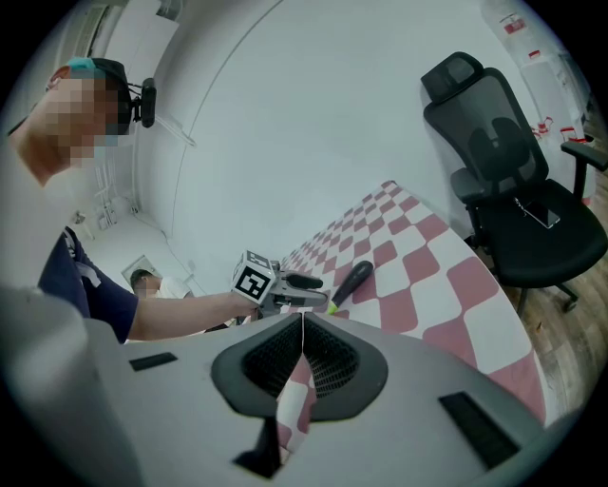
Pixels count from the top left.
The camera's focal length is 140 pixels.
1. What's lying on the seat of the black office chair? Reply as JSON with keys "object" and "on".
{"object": "phone", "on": "chair seat"}
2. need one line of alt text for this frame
Fisheye view of a person wearing a head-mounted device and working at a table with a checkered cloth, with a black mesh office chair to the right.
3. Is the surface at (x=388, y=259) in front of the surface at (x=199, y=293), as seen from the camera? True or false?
True
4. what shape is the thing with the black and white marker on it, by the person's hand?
It's a cube.
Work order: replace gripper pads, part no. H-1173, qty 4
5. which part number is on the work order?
The part number is H-1173.
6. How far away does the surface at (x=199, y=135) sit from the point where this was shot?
Roughly 85.8cm
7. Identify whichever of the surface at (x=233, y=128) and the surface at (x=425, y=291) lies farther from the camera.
The surface at (x=233, y=128)
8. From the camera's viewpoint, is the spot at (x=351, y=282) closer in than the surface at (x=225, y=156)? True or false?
True
